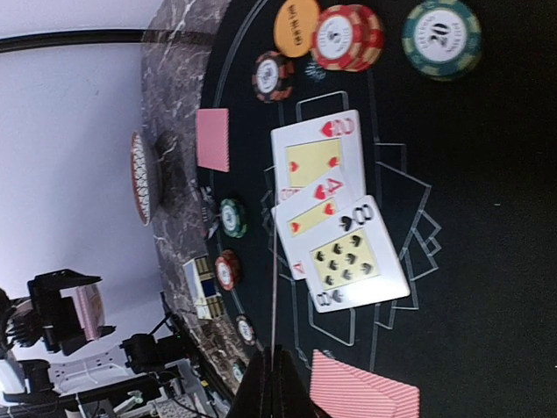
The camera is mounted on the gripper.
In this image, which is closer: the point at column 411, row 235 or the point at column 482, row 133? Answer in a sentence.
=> I'd say the point at column 482, row 133.
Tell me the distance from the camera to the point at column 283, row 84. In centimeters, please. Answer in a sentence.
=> It's roughly 20.5 cm from the lens.
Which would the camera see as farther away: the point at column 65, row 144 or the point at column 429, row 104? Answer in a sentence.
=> The point at column 65, row 144 is further away.
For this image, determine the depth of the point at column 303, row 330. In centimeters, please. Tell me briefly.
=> Depth: 24.6 cm.
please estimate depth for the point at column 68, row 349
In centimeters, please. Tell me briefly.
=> 28.7 cm from the camera.
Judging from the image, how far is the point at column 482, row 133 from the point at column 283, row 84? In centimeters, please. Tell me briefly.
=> 14.0 cm or so.
